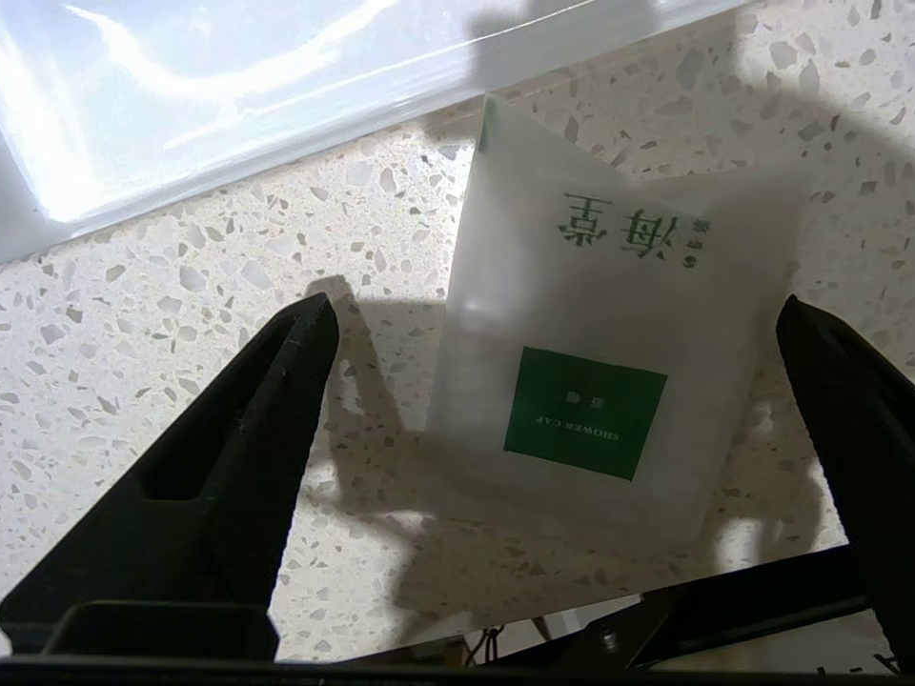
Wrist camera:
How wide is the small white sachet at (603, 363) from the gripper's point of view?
6.8 centimetres
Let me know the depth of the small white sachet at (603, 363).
12.9 centimetres
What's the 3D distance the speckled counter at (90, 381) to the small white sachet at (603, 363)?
11.9 centimetres
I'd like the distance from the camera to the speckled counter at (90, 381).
14.5 centimetres
